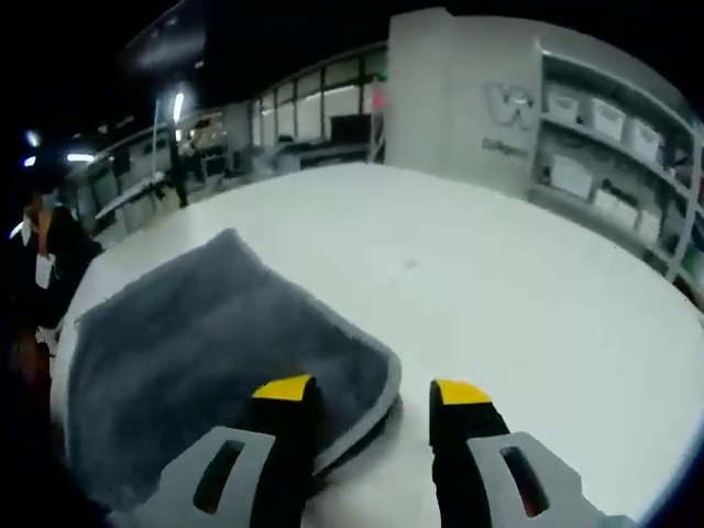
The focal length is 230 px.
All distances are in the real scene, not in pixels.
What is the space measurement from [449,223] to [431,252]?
0.407 ft

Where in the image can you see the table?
(528, 308)

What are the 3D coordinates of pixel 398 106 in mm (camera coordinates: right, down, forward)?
(354, -1864, 2079)

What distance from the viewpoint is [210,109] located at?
11.338 ft

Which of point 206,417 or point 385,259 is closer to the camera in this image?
point 206,417

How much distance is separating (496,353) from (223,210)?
0.605 metres

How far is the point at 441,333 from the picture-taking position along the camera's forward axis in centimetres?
18.8

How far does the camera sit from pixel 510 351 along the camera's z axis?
0.546 feet

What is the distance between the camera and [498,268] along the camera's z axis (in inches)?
10.75

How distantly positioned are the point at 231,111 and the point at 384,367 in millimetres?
6439

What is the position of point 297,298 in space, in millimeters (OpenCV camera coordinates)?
(-62, 22, 203)

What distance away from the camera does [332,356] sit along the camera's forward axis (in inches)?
5.55

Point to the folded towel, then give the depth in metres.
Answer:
(198, 352), 0.150 metres

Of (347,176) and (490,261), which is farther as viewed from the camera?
(347,176)

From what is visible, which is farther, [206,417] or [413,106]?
[413,106]

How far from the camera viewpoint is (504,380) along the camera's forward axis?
0.474ft

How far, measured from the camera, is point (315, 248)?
12.34 inches

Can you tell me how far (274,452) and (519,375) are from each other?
0.179 meters

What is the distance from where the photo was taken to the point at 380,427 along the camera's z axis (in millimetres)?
123
